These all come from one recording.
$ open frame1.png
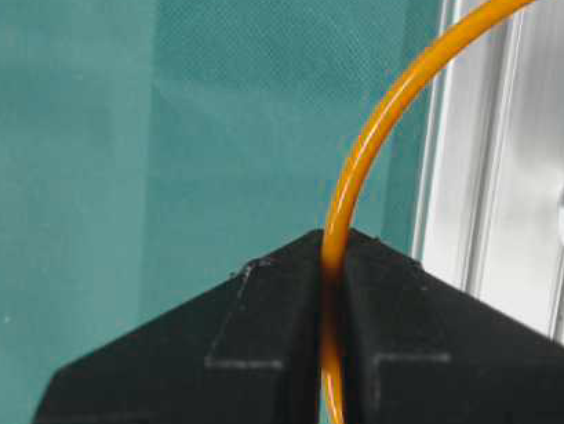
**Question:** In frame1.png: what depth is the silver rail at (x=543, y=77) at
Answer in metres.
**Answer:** 0.250

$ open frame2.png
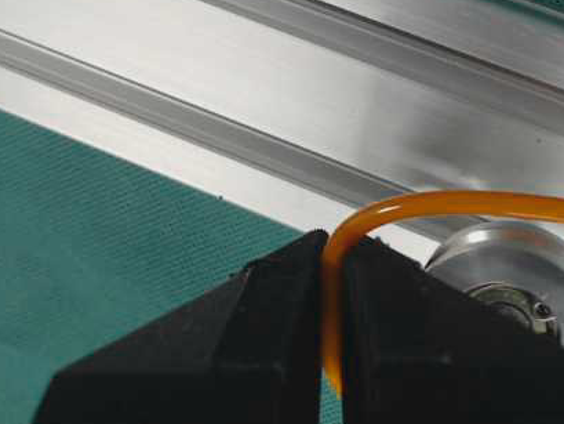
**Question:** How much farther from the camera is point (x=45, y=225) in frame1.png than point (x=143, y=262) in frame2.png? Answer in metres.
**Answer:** 0.069

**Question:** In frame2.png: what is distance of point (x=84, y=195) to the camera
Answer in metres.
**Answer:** 0.229

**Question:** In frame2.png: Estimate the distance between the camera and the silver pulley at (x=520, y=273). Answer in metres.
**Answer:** 0.138

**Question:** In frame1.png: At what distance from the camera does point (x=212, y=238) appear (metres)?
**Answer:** 0.301

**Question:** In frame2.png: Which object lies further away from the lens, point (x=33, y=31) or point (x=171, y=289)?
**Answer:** point (x=171, y=289)

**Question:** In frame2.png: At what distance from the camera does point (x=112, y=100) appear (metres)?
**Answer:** 0.190

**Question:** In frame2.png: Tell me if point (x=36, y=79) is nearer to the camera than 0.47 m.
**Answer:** Yes.

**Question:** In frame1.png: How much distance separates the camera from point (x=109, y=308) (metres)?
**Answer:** 0.309

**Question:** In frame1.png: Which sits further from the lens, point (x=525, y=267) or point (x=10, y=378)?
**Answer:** point (x=10, y=378)

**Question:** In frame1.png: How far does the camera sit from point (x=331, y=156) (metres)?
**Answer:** 0.292

